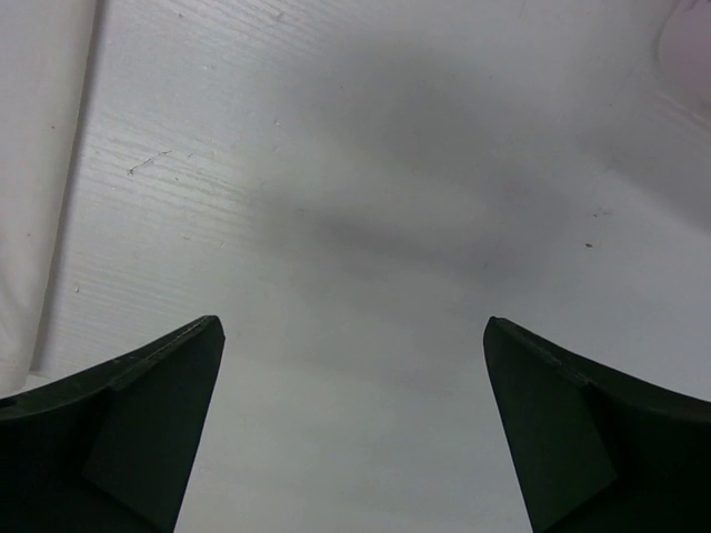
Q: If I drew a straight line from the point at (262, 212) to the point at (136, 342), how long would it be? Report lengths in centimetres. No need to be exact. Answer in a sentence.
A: That's roughly 10 cm.
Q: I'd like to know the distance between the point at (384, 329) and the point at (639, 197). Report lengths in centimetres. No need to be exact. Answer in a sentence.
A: They're about 14 cm apart.
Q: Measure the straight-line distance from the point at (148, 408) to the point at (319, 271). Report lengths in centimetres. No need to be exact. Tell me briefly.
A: Roughly 12 cm in a straight line.
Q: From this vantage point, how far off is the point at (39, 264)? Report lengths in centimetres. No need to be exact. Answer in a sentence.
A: The depth is 20 cm.
